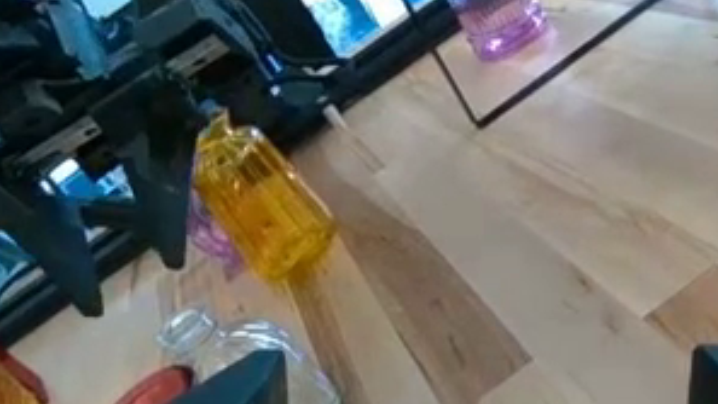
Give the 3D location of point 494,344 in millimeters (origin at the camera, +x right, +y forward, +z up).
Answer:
(62, 348, -65)

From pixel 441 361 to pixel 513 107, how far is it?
0.239 metres

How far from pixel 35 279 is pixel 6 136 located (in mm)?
481

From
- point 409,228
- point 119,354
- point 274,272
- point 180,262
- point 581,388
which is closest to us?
point 581,388

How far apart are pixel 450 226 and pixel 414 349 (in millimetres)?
101

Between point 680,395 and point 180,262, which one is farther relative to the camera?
point 180,262

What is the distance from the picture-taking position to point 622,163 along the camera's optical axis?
0.408 m

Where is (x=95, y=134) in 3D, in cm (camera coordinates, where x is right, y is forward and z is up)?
(-12.0, 37.2, 3.1)

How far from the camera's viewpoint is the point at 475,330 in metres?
0.365

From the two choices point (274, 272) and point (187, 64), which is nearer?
point (187, 64)

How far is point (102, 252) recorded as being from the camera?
0.749 metres

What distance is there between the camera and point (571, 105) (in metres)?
0.495

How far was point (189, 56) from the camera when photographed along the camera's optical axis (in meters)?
0.358

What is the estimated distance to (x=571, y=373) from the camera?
307 millimetres

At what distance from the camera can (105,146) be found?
38.1cm

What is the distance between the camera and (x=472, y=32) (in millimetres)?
633

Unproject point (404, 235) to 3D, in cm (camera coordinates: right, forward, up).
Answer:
(2.9, 48.0, -2.1)

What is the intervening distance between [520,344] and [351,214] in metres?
0.232

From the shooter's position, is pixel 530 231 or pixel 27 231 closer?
pixel 27 231

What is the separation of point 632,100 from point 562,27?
17.2 centimetres

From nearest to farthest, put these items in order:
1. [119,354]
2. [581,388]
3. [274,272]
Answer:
[581,388], [274,272], [119,354]

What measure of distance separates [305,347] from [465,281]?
0.333ft

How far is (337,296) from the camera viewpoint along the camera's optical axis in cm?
46.8
